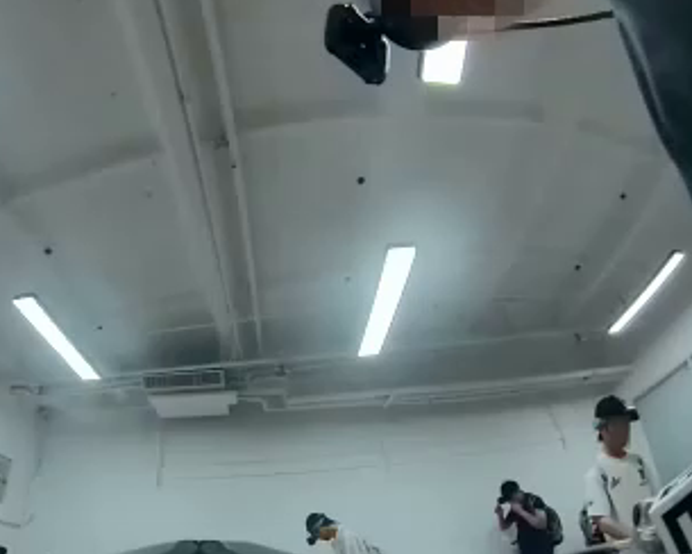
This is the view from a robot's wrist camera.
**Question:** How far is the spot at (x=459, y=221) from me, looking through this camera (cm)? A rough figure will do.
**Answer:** 346 cm

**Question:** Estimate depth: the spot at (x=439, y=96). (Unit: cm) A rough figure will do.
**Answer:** 256 cm

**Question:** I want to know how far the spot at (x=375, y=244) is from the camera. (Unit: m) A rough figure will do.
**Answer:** 3.39 m

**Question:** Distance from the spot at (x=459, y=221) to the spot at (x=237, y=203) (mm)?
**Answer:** 2033 mm

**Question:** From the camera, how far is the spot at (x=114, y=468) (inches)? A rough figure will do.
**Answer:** 114 in

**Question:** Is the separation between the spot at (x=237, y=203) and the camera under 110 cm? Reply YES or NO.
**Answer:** NO

